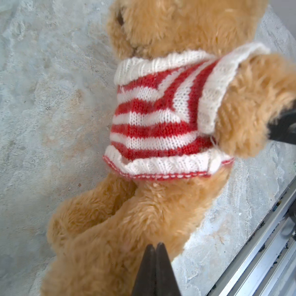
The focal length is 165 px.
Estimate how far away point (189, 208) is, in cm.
10.8
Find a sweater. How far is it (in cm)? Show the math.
Pixel: (157, 115)
Edge pixels: (182, 52), (193, 176)
Apparent size = √((193 − 182)² + (176 − 52)²) = 124 px
Physical size ≈ 7.4 cm
Depth = focal length × physical size / apparent size = 165 × 7.4 / 124 = 9.8 cm
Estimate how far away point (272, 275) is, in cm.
26.0
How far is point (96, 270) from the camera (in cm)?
8.9
